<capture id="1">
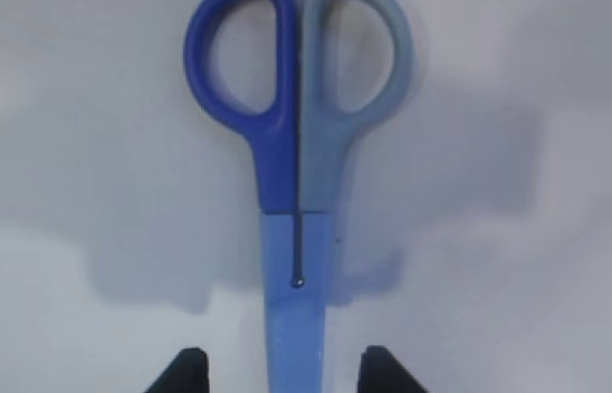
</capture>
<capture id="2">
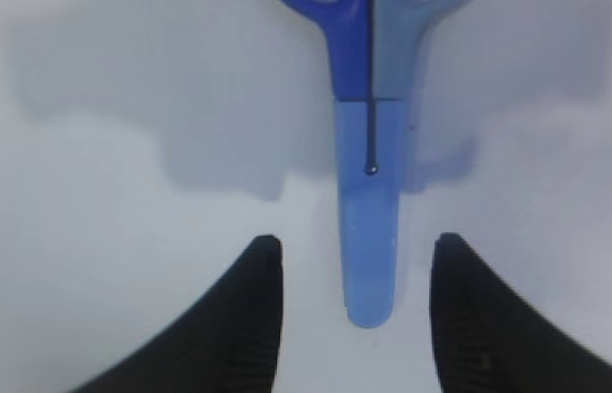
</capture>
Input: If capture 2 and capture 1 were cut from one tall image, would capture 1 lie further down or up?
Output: up
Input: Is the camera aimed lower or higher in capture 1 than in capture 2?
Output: higher
